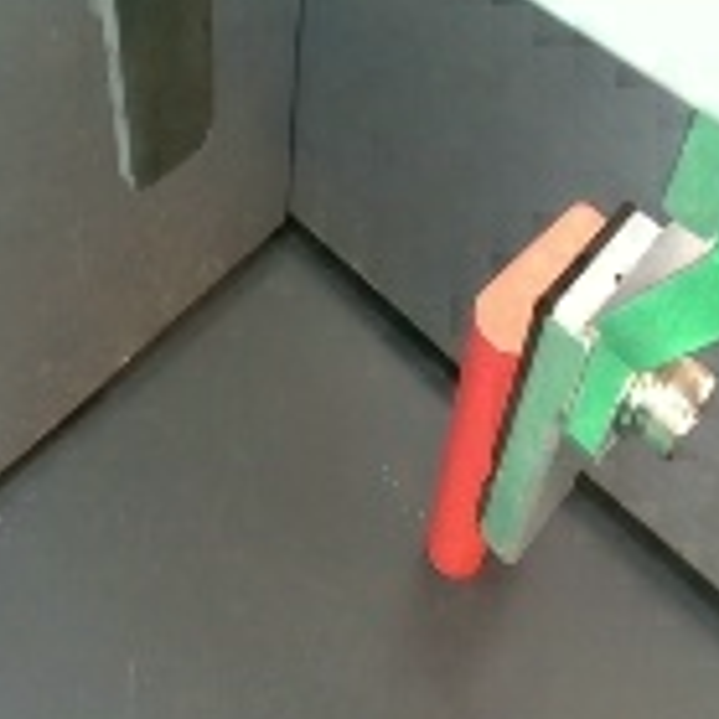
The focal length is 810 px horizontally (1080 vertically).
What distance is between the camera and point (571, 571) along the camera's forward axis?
33.2 centimetres

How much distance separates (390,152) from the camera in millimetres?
394

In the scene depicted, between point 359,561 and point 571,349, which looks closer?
point 571,349

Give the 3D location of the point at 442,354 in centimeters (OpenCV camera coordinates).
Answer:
(3.8, -0.1, 38.6)

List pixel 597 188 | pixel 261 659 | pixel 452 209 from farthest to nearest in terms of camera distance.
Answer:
pixel 452 209
pixel 597 188
pixel 261 659

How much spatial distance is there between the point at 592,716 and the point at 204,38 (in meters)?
0.233

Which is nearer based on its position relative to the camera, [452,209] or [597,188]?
[597,188]

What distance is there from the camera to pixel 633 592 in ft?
1.080

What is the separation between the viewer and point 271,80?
40.8cm

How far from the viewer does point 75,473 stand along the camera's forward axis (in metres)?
0.335

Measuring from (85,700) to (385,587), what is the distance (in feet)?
0.394

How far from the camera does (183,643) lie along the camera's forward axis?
30.0cm

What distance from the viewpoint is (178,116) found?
0.543 feet

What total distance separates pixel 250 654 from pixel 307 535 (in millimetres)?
46

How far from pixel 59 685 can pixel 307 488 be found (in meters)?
0.117

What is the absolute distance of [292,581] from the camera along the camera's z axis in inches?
12.53

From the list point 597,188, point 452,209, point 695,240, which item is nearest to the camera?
point 695,240

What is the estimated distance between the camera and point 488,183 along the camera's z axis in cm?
37.3

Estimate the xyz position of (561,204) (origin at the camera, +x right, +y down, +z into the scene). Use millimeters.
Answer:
(84, -48, 359)

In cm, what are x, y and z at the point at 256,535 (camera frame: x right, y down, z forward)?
(-4.3, 5.4, 32.8)

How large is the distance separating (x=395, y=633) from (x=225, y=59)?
0.715 ft

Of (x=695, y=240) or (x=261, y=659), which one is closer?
(x=695, y=240)

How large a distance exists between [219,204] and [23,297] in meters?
0.101
